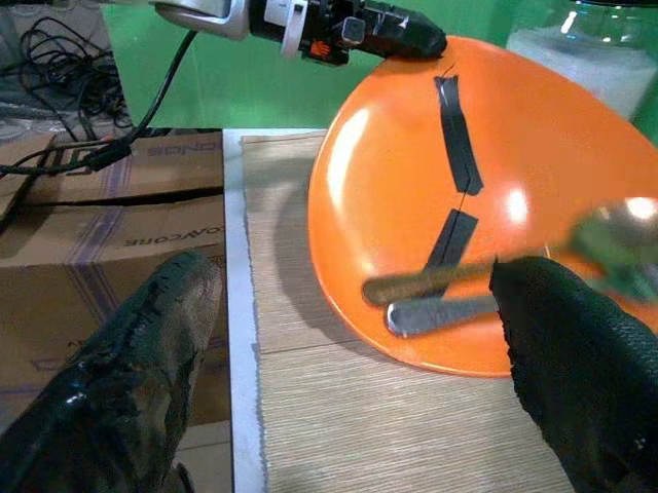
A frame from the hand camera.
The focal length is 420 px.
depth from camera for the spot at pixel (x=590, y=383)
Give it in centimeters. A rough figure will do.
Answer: 7
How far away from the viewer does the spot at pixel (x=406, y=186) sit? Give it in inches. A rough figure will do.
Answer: 10
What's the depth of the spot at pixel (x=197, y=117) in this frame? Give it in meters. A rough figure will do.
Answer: 0.40
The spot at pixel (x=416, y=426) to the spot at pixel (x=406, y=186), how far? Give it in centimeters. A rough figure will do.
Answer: 14
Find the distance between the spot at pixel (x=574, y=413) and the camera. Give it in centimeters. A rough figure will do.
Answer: 7
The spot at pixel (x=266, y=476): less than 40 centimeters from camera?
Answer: Yes
